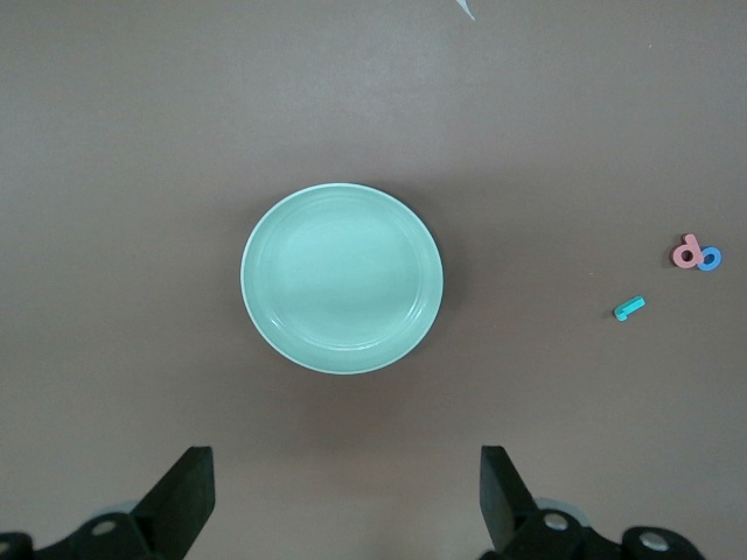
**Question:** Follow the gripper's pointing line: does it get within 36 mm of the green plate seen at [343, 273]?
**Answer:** No.

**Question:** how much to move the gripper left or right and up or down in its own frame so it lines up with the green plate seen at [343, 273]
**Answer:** Left: 24 mm, then up: 48 mm.

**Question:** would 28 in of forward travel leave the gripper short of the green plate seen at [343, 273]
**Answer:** No.

